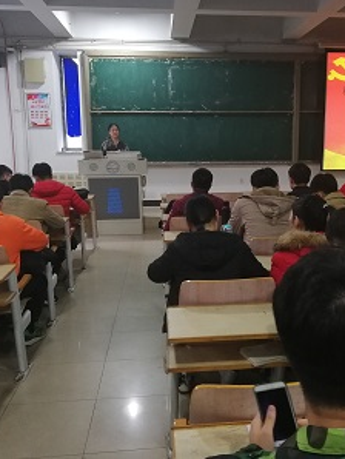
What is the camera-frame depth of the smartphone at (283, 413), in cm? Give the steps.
Edges: (265, 383), (281, 444)
Actual size across the line of sight ≈ 15.6 cm
Apparent size = √((281 − 265)² + (444 − 383)²) = 63 px
Focal length ≈ 480 px
Distance from the camera = focal length × actual size ÷ apparent size = 480 × 15.6 ÷ 63 = 118.9 cm
